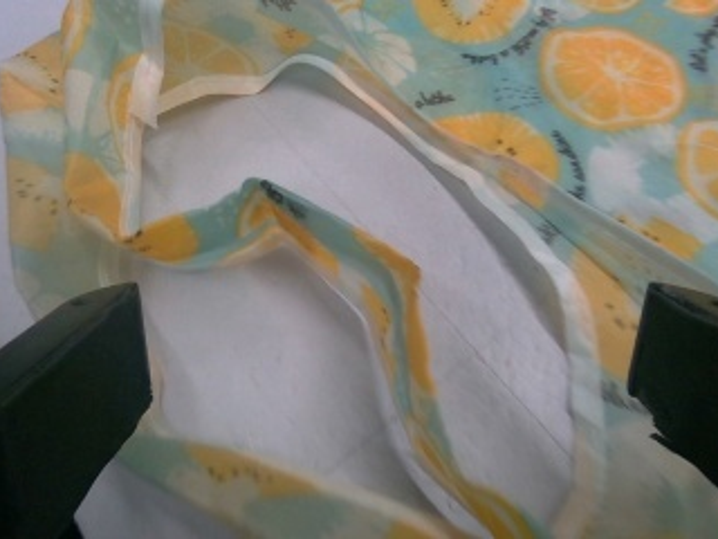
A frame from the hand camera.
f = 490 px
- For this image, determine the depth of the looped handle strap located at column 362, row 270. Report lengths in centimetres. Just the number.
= 12.4
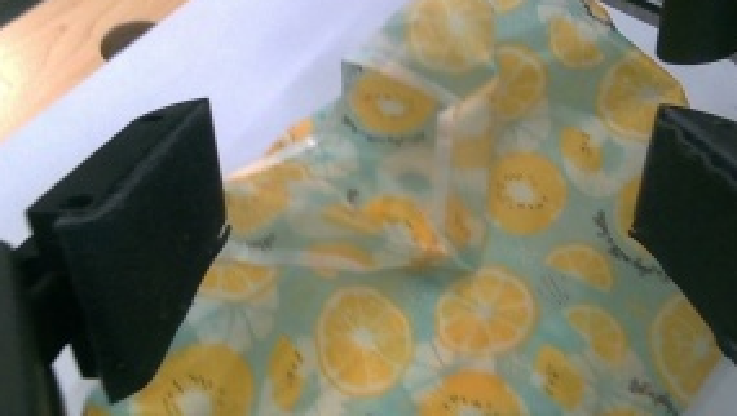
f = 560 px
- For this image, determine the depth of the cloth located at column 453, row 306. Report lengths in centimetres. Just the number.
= 28.5
